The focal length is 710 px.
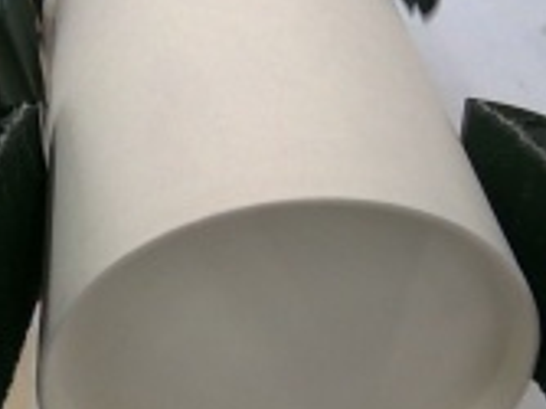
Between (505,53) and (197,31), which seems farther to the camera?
(505,53)

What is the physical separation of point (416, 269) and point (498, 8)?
1.098 ft

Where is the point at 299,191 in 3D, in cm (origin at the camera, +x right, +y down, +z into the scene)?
(0.2, -0.1, 6.6)

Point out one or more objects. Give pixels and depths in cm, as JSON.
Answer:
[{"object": "cup", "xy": [273, 207], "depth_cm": 6.5}]

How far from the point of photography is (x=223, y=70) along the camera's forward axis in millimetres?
79

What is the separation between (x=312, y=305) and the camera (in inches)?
2.95

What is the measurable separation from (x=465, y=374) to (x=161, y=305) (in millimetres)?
37

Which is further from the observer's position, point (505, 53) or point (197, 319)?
point (505, 53)

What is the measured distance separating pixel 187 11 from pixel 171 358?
1.66 inches

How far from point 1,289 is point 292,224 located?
0.121ft

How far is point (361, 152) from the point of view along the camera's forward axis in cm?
7.2

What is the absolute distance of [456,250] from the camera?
7.4 centimetres

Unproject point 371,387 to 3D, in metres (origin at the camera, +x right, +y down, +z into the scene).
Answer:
(0.011, 0.021, 0.084)

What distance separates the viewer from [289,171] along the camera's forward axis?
0.067 m

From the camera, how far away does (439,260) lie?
0.244ft

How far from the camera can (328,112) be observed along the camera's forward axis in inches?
2.93

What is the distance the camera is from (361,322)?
78 millimetres
